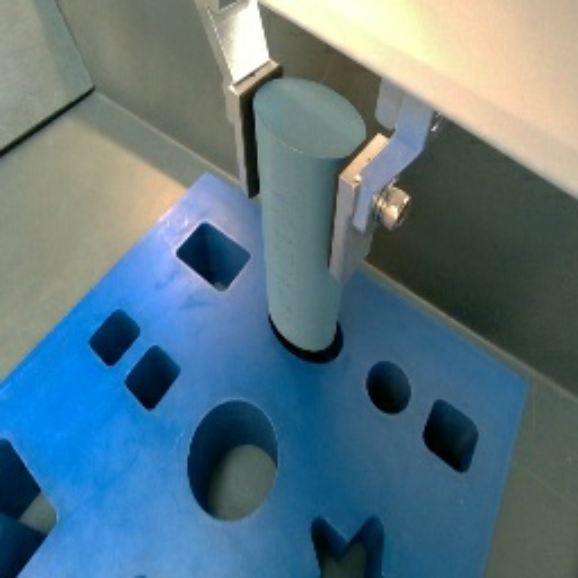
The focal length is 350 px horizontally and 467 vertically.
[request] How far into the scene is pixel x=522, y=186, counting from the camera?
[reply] 206 mm
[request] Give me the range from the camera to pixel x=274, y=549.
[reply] 151 mm
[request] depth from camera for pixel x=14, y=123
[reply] 380 mm
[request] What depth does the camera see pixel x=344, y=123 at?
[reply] 122 mm
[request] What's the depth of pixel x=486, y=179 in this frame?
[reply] 217 mm
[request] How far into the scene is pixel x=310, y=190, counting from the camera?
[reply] 121 mm
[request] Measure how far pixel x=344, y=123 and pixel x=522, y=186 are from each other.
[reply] 147 mm
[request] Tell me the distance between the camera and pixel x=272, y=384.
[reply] 187 mm
